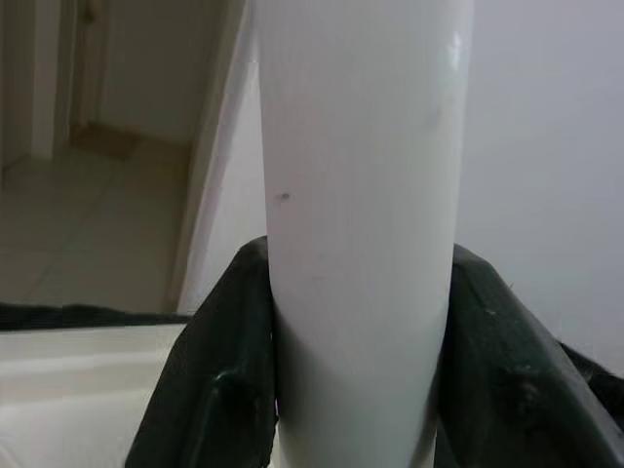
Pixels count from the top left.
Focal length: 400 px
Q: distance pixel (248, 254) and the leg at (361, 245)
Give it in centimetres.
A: around 2.6 cm
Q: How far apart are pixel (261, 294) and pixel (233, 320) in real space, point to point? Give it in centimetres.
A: around 0.7 cm
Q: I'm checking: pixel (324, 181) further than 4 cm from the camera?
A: yes
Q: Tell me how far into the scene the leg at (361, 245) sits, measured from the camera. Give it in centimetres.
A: around 5.8 cm
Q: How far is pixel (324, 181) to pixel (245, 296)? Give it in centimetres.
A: around 2.3 cm
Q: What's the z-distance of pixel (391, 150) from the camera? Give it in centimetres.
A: around 5.7 cm
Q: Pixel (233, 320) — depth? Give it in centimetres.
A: around 6.0 cm
